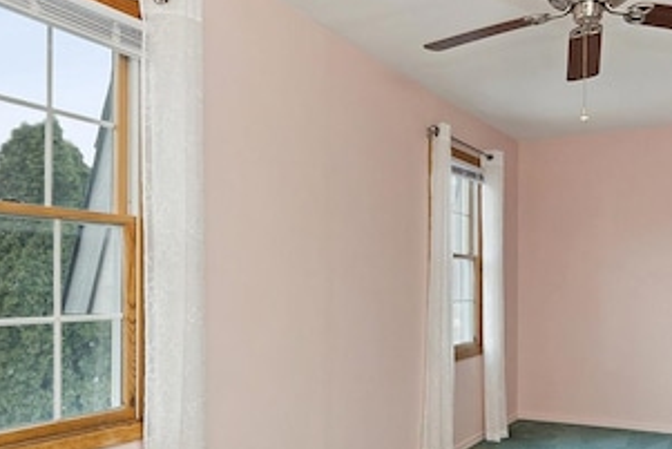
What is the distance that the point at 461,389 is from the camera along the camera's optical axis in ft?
16.2

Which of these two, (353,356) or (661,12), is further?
(353,356)

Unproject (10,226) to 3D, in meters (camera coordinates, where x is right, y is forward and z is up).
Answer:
(-1.02, 2.29, -0.02)

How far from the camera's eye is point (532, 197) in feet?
19.9

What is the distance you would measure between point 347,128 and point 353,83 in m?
0.27

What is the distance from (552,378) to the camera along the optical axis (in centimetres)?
580

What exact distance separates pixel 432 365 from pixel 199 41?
2.56 m

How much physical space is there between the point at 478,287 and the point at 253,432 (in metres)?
2.77

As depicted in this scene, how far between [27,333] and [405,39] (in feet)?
7.93

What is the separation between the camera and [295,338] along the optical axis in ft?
10.8

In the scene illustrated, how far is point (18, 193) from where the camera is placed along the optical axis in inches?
90.7

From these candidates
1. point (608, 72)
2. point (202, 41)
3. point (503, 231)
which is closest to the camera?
point (202, 41)

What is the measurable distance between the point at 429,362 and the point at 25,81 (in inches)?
113

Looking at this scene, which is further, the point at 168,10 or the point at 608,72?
the point at 608,72

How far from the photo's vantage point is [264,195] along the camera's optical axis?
10.3 ft

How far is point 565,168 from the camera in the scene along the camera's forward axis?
5921mm

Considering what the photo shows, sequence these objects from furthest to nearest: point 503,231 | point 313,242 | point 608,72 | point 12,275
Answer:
1. point 503,231
2. point 608,72
3. point 313,242
4. point 12,275

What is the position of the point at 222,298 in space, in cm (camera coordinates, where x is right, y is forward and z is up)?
(-46, 288, -32)

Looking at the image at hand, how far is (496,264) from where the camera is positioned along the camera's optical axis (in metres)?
5.18

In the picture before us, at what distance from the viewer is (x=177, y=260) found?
249cm

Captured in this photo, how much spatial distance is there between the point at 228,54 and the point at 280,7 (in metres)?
0.48

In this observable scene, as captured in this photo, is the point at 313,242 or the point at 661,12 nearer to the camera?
the point at 661,12

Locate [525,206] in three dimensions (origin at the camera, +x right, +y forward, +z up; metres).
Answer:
(1.78, 6.09, 0.16)
